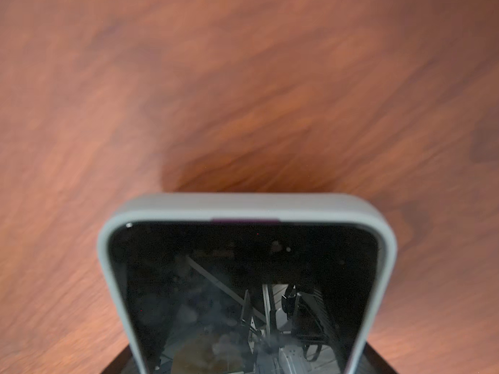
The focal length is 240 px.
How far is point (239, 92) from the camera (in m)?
0.068
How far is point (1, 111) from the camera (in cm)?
7.6
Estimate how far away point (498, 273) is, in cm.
8.5
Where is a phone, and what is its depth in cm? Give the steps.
Pixel: (248, 281)
Opposite edges: (114, 303), (380, 303)
Apparent size = 380 - 114 = 266 px
Actual size ≈ 7.5 cm
Distance = focal length * actual size / apparent size = 240 * 7.5 / 266 = 6.8 cm
